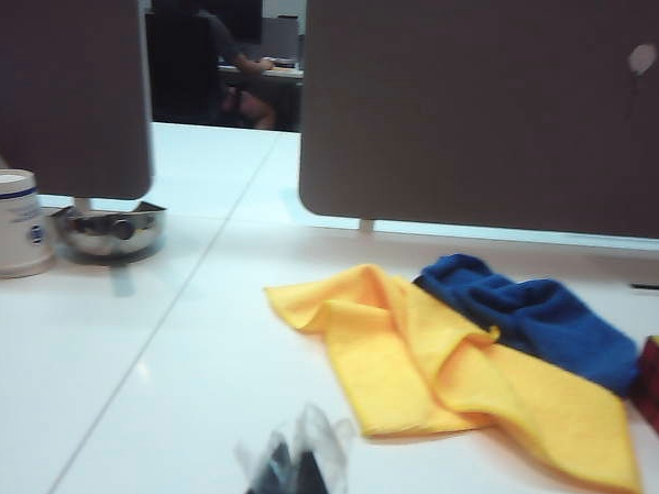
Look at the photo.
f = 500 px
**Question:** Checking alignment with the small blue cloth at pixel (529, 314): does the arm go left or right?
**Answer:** right

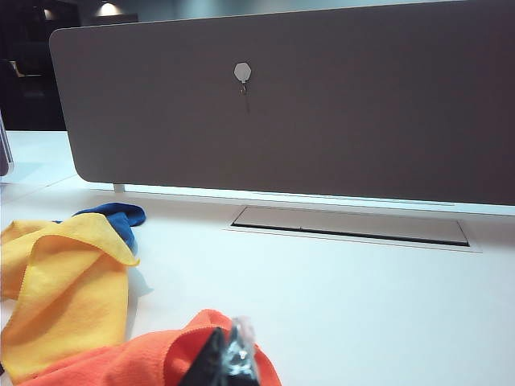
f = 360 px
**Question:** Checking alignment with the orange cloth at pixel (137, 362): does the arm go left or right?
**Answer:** left

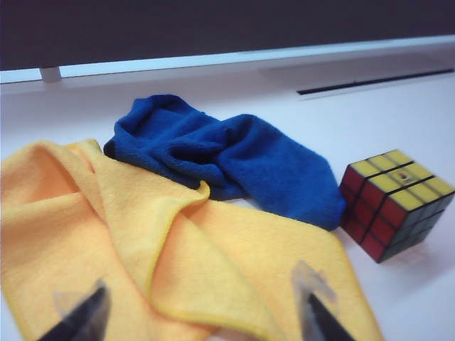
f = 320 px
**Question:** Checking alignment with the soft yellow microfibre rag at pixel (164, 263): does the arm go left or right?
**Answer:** left

